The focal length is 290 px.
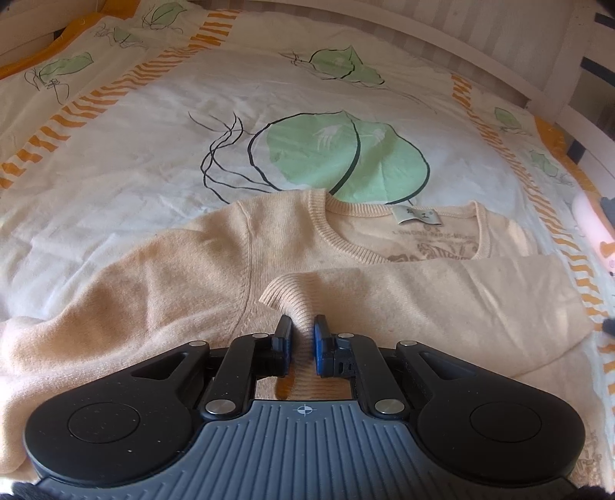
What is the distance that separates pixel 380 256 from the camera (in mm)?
215

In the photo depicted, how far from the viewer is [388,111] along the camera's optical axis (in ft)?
1.546

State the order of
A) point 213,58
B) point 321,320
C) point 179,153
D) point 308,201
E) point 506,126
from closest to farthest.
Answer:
point 321,320
point 308,201
point 179,153
point 213,58
point 506,126

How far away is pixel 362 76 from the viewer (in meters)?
0.643

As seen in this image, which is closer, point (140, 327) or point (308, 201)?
point (140, 327)

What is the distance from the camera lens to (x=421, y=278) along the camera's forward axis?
202 millimetres

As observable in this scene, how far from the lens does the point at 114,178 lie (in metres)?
0.227

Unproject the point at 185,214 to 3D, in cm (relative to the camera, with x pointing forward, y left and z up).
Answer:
(21.1, 9.4, 3.4)

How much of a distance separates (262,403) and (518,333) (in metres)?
0.227

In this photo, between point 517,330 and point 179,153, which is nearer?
point 517,330

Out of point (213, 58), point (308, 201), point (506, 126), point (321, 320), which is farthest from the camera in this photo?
point (506, 126)

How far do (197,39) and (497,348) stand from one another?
93.5 centimetres

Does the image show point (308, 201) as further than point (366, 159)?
No

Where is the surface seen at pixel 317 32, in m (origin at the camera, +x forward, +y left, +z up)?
(0.662, -0.040, 0.677)

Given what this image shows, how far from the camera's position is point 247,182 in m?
0.263

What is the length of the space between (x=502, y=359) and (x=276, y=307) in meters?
0.171

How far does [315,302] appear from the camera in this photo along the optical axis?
0.154 m

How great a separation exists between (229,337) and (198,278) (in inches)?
1.77

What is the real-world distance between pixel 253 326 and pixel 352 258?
90 millimetres

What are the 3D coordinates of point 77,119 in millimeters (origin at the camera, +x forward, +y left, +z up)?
(293, 344, 210)

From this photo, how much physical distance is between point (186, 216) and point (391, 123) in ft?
1.241

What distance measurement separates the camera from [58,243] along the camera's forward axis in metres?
0.166

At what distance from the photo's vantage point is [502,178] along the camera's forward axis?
1.327 ft
